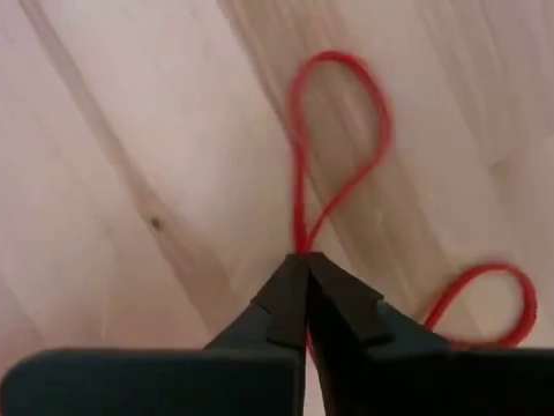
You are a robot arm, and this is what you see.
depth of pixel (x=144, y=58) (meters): 0.098
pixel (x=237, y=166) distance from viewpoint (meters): 0.103
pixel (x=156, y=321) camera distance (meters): 0.108
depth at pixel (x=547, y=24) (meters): 0.101
